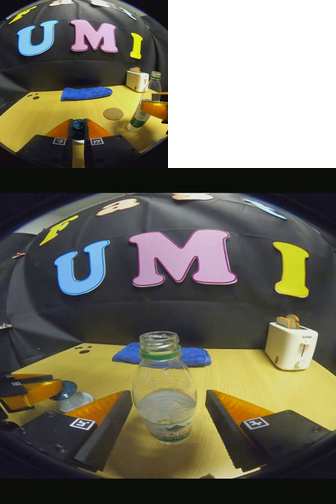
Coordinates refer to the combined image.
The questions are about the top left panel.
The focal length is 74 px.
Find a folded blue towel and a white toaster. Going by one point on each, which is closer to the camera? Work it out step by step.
Folded blue towel: at (86, 93), depth: about 51.2 cm
White toaster: at (136, 81), depth: about 44.0 cm
Depths: 44.0 < 51.2
Closer to the camera: white toaster
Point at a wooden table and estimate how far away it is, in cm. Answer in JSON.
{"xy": [39, 114], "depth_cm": 31.4}
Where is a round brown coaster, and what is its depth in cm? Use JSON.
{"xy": [113, 113], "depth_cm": 27.7}
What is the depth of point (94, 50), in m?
0.478
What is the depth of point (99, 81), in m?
0.598
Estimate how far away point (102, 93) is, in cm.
45.6
